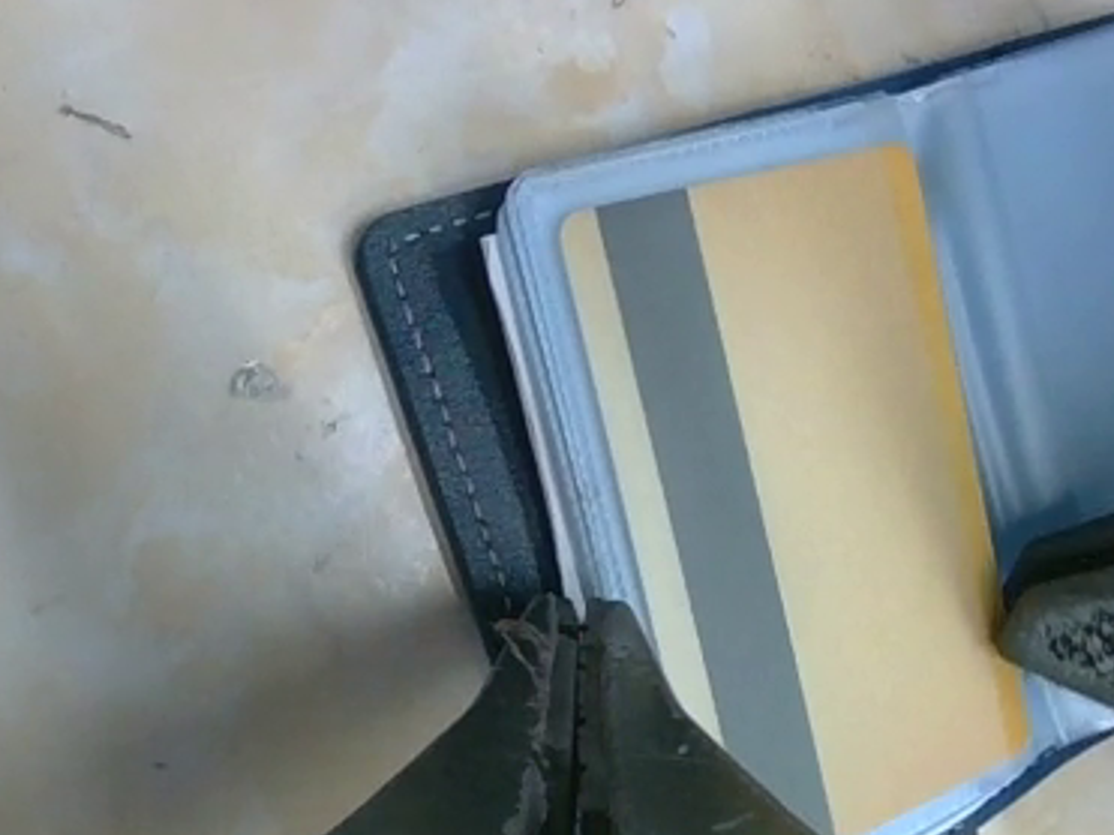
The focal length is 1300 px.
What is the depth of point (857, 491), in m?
0.172
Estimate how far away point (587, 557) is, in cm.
15.5
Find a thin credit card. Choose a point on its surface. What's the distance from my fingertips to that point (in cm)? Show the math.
Where the fingertips would meet: pixel (580, 634), depth ≈ 14.9 cm
Thin credit card: pixel (758, 277), depth ≈ 16.6 cm
Ahead = object depth − fingertip depth = 16.6 − 14.9 = 1.7 cm
Right of the fingertips ≈ 2.3 cm
Down from the fingertips ≈ -4.3 cm
Distance = √(ahead² + right² + down²) = √(1.7² + 2.3² + (-4.3)²) = 5.2 cm
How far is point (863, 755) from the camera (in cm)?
17.2
